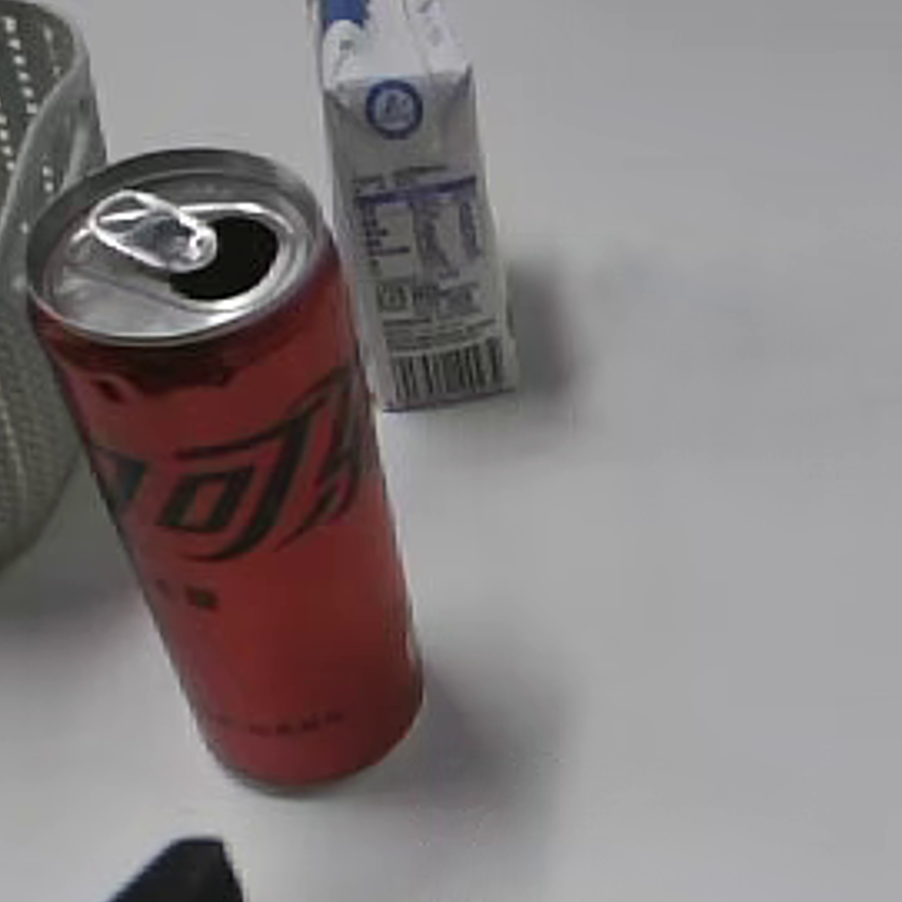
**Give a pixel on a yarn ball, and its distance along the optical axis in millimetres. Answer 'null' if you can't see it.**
null

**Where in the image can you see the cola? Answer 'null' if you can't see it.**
<237, 504>

